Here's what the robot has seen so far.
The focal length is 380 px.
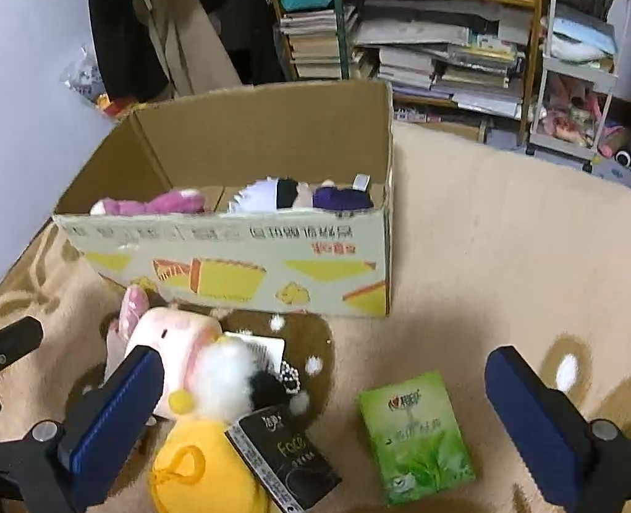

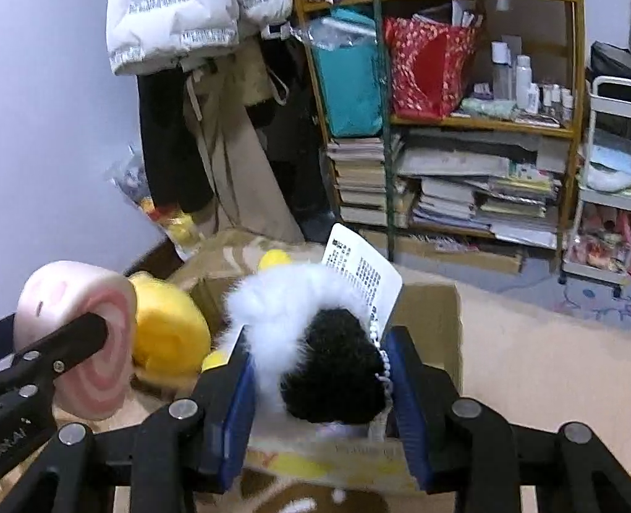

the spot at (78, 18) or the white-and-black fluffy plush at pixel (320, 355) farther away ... the spot at (78, 18)
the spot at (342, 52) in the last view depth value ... 0.789 metres
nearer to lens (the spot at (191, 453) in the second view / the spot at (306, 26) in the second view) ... the spot at (191, 453) in the second view
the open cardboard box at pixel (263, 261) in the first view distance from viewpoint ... 0.230 metres
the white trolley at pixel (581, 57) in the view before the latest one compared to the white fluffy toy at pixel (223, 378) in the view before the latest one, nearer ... the white fluffy toy
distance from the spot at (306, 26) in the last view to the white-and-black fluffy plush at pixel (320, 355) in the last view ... 0.926 metres
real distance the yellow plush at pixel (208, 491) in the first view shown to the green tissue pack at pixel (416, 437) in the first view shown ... 0.121 metres
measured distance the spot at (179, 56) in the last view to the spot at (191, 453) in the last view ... 0.905 metres
